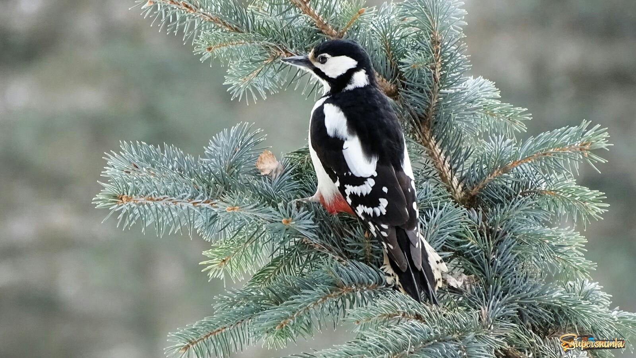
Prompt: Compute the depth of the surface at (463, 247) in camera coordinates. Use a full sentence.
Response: Measured from the camera, the surface at (463, 247) is 58.9 centimetres away.

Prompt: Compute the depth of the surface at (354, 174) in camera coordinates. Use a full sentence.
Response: Measured from the camera, the surface at (354, 174) is 63.8 centimetres away.

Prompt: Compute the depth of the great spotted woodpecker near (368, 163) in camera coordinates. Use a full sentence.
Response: Measured from the camera, the great spotted woodpecker near (368, 163) is 64.3 centimetres away.

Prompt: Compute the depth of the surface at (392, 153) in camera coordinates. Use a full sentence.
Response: Measured from the camera, the surface at (392, 153) is 63.4 centimetres away.

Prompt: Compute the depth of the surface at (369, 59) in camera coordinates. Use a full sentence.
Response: Measured from the camera, the surface at (369, 59) is 64.1 centimetres away.

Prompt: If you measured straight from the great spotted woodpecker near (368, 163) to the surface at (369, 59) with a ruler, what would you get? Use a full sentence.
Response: distance from the great spotted woodpecker near (368, 163) to the surface at (369, 59) is roughly 7.5 centimetres

